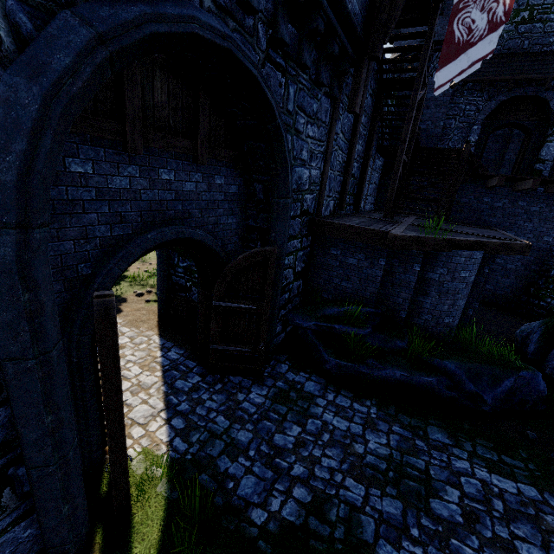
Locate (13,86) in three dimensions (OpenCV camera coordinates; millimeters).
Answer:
(-1957, -1411, 2057)

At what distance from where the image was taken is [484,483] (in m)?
4.68

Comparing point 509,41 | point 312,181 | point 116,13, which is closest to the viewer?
point 116,13

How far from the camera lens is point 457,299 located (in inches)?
329

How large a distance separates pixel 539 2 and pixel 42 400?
21.4 meters

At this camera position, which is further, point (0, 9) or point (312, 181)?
point (312, 181)

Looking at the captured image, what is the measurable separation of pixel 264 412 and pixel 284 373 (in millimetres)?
1374

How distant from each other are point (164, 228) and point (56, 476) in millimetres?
3459

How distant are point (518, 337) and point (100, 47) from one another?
1404 centimetres

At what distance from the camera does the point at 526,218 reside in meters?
14.0

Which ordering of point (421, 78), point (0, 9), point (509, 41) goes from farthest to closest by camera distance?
point (509, 41) > point (421, 78) > point (0, 9)

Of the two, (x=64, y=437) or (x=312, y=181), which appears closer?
(x=64, y=437)

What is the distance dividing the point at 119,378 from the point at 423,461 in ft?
17.6

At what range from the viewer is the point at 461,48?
6008 millimetres

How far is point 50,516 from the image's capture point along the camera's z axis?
318cm

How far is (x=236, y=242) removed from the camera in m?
6.97

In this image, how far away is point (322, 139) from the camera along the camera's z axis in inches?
300

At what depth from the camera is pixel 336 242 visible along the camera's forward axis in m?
8.59

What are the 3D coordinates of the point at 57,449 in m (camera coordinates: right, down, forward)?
(-2.35, 1.85, 2.97)

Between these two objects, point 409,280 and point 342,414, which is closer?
point 342,414

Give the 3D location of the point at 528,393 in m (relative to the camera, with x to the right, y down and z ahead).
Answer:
(6.20, 2.87, 6.82)

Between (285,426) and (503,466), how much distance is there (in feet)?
13.3

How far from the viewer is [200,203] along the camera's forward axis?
5531 mm
